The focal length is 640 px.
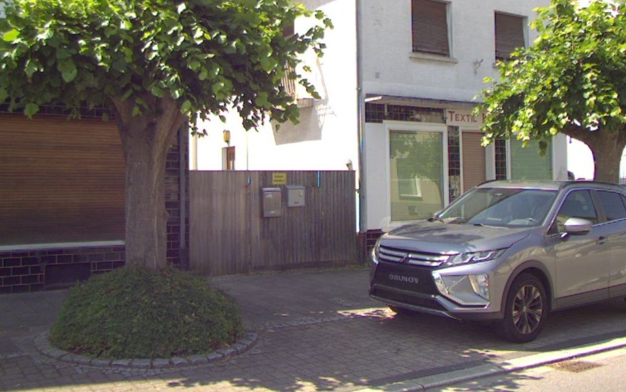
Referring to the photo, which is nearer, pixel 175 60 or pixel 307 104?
pixel 175 60

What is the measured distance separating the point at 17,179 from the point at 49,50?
413 centimetres

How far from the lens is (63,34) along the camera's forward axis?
573cm

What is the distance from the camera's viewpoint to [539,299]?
723cm

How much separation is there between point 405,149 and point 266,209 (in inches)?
140

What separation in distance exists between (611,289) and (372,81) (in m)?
6.10

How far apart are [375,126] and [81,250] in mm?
6204

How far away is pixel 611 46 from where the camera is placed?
32.6 feet

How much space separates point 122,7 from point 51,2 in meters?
0.64

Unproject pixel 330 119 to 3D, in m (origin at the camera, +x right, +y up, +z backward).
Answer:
(0.34, 1.53, -13.39)

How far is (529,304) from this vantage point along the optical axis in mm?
7104

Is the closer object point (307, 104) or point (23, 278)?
point (23, 278)

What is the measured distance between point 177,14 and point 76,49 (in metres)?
0.97

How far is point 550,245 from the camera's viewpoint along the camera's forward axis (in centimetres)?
738

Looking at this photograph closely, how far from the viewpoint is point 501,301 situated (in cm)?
680

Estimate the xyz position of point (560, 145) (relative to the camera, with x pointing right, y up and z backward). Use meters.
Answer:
(5.96, 1.18, -16.34)

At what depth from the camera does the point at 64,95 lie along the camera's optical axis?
6.49 m

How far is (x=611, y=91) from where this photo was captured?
9855 mm

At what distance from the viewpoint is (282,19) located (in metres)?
6.87

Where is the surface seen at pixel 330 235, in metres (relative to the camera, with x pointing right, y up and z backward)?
(0.31, -0.72, -12.36)

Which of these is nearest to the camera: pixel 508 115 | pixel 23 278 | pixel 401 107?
pixel 23 278

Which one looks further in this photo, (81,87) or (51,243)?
(51,243)

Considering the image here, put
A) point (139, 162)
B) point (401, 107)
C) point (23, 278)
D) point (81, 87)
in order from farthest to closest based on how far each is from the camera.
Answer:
point (401, 107) > point (23, 278) > point (139, 162) > point (81, 87)
